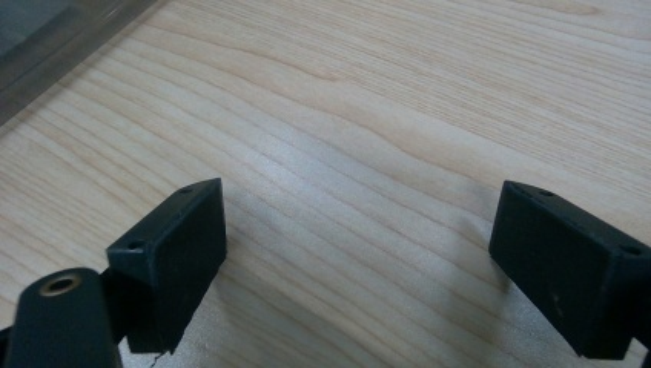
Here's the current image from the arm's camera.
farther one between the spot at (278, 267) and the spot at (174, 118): The spot at (174, 118)
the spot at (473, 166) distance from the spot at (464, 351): 0.059 meters
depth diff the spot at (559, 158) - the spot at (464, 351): 0.027 meters
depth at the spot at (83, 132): 0.122 meters
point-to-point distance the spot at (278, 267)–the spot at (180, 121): 0.067 meters
